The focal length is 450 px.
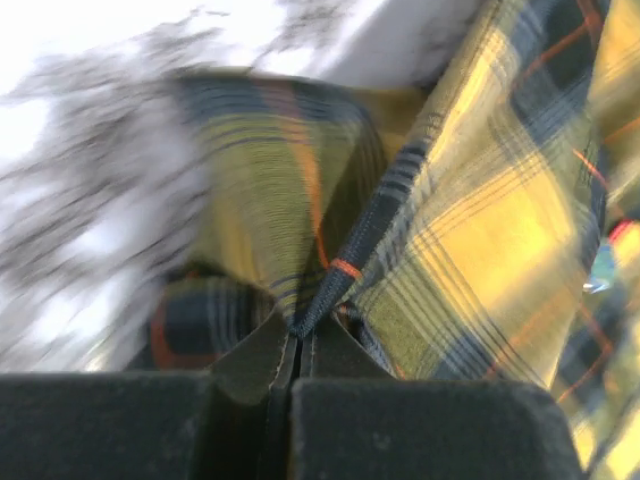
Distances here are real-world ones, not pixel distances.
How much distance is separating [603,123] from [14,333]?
29.7cm

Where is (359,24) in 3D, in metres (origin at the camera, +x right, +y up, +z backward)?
(0.017, 0.094, -0.193)

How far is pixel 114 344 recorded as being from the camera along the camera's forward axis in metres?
0.182

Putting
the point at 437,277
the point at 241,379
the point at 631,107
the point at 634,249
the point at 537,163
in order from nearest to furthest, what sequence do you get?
the point at 241,379, the point at 437,277, the point at 537,163, the point at 631,107, the point at 634,249

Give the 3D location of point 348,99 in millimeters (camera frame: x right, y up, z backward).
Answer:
(12, 60, -188)

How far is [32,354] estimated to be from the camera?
6.61 inches

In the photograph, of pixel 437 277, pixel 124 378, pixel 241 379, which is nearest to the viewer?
pixel 124 378

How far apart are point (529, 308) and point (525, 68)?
10.7 cm

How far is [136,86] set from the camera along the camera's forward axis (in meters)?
0.160

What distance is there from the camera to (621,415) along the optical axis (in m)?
0.321

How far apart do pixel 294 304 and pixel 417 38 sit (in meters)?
0.151

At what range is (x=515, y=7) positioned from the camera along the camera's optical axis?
0.176m

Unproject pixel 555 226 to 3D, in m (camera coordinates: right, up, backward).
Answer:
(0.112, 0.007, -0.209)

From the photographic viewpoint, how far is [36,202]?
15.5 centimetres

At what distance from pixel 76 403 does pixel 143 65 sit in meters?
0.153

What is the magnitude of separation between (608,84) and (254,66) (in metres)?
0.192

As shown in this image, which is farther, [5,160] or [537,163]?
[537,163]

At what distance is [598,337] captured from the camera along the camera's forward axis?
0.288 m

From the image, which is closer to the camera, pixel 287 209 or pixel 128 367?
pixel 287 209

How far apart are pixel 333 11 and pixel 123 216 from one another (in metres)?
0.120

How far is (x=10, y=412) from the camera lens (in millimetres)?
33

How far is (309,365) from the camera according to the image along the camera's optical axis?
82mm

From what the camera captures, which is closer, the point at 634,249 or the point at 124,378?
the point at 124,378
